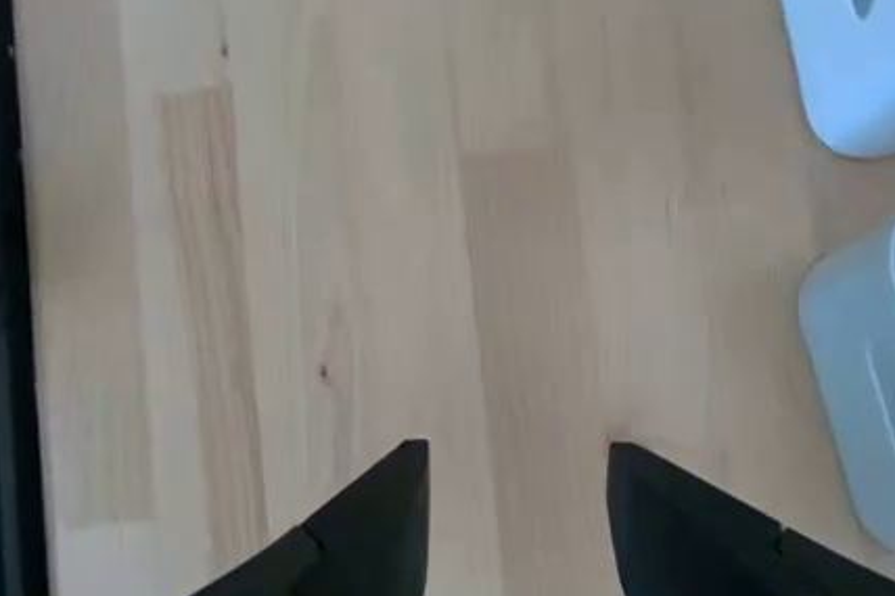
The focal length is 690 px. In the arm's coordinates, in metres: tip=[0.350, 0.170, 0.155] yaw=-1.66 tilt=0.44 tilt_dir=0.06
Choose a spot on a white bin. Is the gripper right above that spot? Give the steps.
White bin: at (889, 274)
Where the gripper would land: (515, 433)
Offset right in the picture ≈ 0.110 m
Offset up in the picture ≈ 0.049 m
Picture right, in the arm's axes = (cos(yaw), sin(yaw)) = (cos(-1.66), sin(-1.66)) = (-0.089, -0.996)
Picture up, in the arm's axes = (-sin(yaw), cos(yaw)) = (0.996, -0.089)
Move = offset right × picture right + offset up × picture up = 0.110 × (-0.089, -0.996) + 0.049 × (0.996, -0.089) = (0.039, -0.114) m
New position = tip + move = (0.350, 0.170) + (0.039, -0.114) = (0.389, 0.056) m
Length of the move = √(0.039² + (-0.114)²) = 0.120 m
Lined up (within 0.02 m)? 0.120 ≥ 0.02, so no
